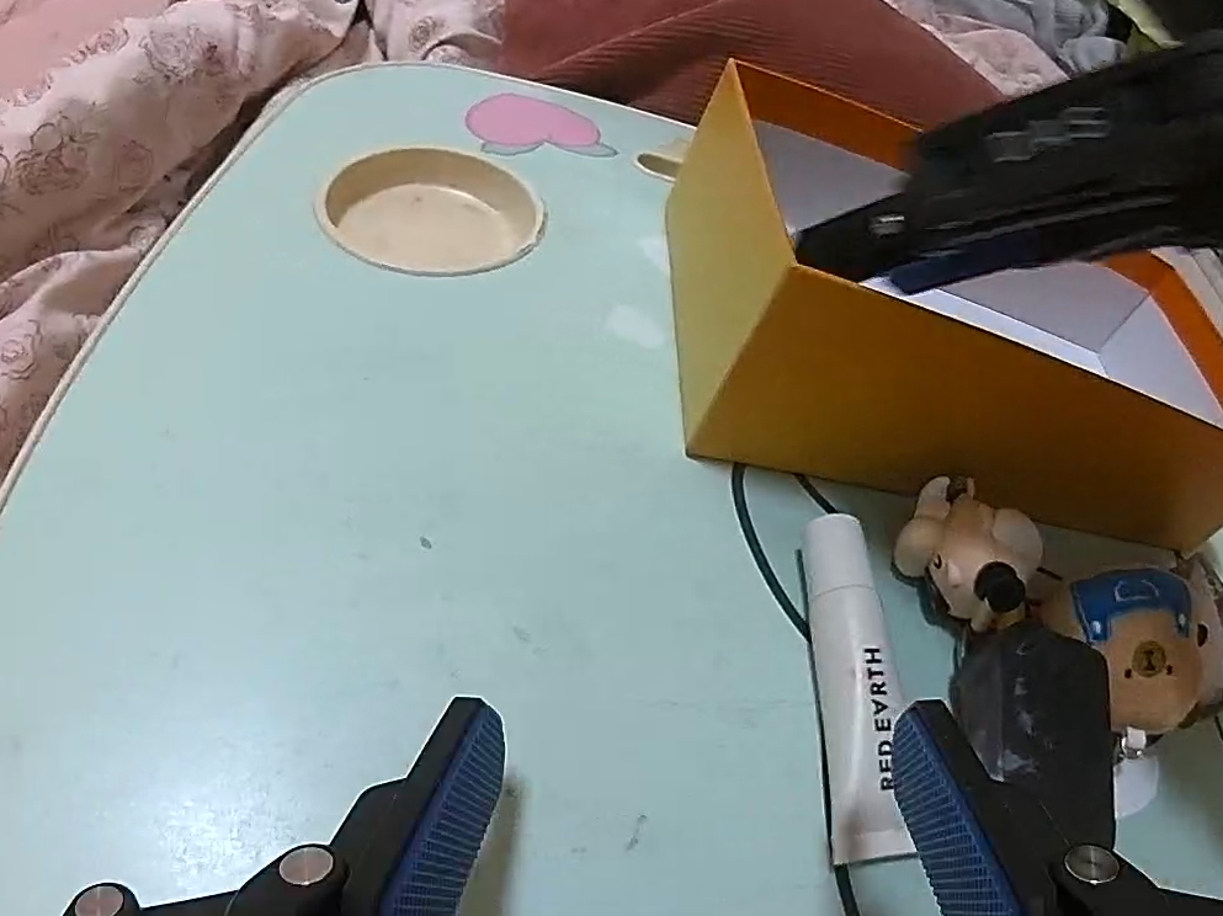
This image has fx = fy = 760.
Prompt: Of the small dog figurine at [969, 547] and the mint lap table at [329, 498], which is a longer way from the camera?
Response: Depth comparison of the small dog figurine at [969, 547] and the mint lap table at [329, 498]: the farther is the small dog figurine.

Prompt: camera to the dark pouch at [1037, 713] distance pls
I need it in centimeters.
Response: The distance between the lens and the dark pouch at [1037, 713] is 15 cm.

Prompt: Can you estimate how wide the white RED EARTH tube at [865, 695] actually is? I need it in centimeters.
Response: The real width of the white RED EARTH tube at [865, 695] is roughly 2 cm.

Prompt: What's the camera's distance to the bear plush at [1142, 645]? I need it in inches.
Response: Measured from the camera, the bear plush at [1142, 645] is 7 in away.

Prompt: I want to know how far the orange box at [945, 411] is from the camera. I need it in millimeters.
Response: Looking through the camera, the orange box at [945, 411] is about 189 mm away.

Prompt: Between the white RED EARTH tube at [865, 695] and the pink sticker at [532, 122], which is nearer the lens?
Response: Between the white RED EARTH tube at [865, 695] and the pink sticker at [532, 122], the nearer to the camera turns out to be the white RED EARTH tube.

